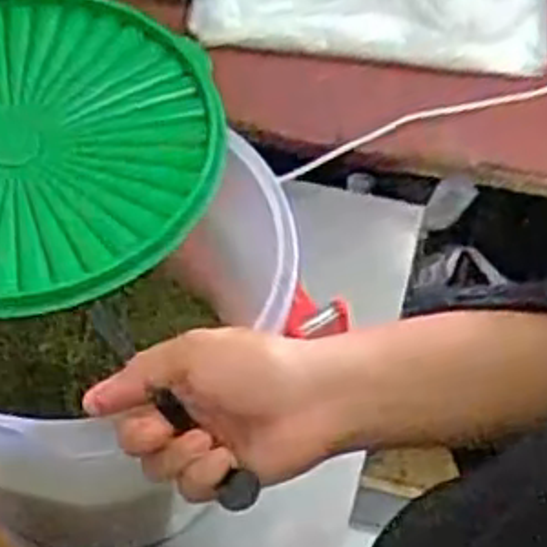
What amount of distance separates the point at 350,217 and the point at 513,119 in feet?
0.592

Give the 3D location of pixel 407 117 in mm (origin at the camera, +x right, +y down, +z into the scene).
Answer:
(116, -135, 954)

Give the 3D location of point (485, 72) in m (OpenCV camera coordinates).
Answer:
(0.191, -0.180, 1.000)

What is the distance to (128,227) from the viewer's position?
0.591 metres

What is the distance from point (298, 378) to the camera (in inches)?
18.05

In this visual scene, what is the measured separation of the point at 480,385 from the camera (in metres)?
0.455

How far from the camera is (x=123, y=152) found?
0.629 meters

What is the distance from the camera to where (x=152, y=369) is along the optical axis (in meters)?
0.479

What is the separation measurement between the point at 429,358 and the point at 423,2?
606 mm

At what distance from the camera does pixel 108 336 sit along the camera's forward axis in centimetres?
74.0

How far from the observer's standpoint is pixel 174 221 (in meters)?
0.587

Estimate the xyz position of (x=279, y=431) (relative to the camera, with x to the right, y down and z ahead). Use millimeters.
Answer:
(3, 72, 462)

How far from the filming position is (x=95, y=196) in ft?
1.986

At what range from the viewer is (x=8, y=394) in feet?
2.271

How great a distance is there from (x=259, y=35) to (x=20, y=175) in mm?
438
